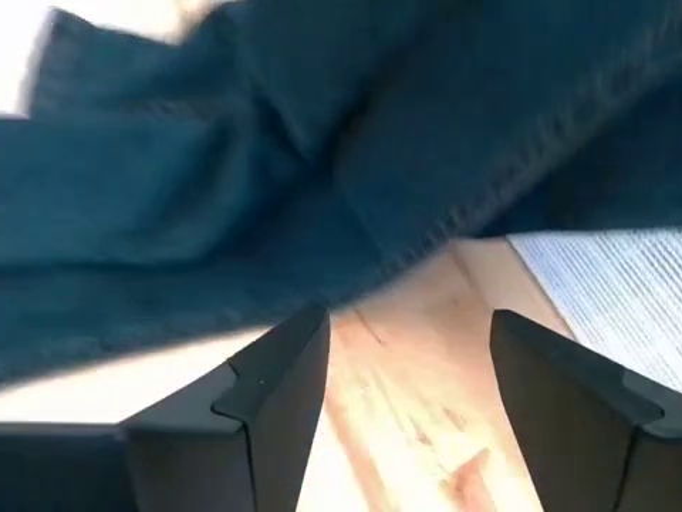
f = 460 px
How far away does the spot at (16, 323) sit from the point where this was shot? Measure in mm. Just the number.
208
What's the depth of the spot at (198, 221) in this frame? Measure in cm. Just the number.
24.7
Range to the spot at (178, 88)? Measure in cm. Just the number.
28.2
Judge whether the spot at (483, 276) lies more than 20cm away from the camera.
Yes.
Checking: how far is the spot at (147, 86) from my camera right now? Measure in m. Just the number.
0.276
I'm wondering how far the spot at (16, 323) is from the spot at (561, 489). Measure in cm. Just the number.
22.3
